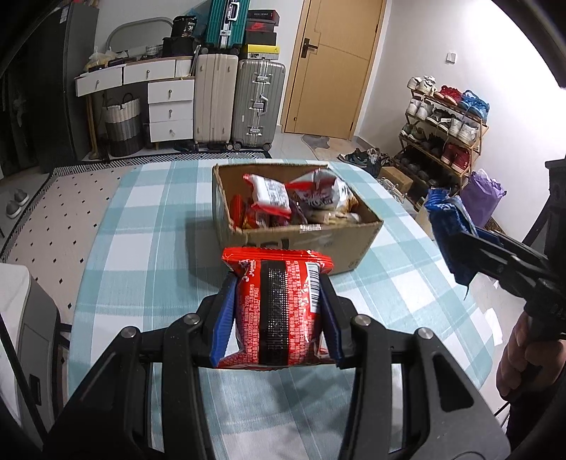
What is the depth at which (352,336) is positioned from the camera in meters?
0.072

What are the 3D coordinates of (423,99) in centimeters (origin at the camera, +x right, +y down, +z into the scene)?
(151.3, -133.8, 161.3)

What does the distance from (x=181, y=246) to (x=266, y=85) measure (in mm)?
1888

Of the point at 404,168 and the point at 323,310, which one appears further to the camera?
the point at 404,168

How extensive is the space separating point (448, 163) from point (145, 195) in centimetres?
227.7

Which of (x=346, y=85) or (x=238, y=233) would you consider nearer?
(x=238, y=233)

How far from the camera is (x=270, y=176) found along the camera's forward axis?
399 mm

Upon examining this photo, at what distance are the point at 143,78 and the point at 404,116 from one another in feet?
9.551

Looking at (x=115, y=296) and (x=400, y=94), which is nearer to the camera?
(x=115, y=296)

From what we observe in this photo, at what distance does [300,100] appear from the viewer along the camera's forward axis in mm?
2561

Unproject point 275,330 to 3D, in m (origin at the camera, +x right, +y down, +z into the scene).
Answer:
(-0.002, 0.045, 0.090)

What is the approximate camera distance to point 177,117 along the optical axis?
1.641 m

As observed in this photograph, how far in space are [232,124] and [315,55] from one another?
1552 mm

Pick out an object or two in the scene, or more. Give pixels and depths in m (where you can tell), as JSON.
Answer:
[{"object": "blue packet", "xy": [449, 226]}, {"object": "shoe rack", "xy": [442, 134], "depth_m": 1.605}, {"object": "purple bag", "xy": [483, 195]}, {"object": "cardboard box", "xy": [301, 244]}, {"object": "red snack packet", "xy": [278, 308], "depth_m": 0.095}]

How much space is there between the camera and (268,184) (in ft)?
1.137

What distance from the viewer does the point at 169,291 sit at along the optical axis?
0.298 m

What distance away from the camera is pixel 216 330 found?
74 millimetres

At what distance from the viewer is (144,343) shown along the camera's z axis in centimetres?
6.4
